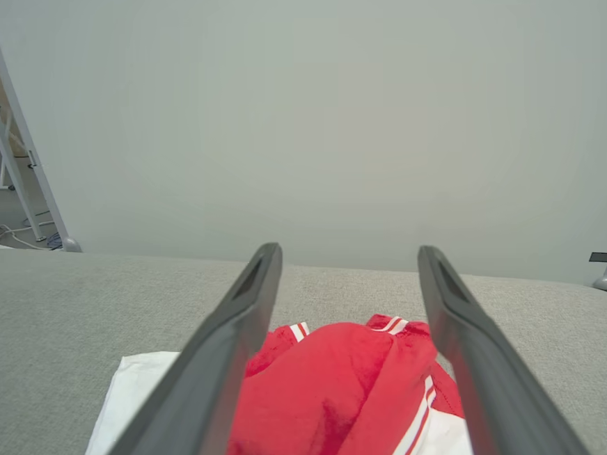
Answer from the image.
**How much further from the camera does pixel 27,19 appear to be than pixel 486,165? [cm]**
approx. 8.5 centimetres

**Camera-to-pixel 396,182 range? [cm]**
approx. 60.9 centimetres

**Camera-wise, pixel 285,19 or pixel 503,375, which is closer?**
pixel 503,375

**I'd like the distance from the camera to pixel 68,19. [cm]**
approx. 62.1 centimetres

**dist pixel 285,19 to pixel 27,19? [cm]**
approx. 49.0 centimetres

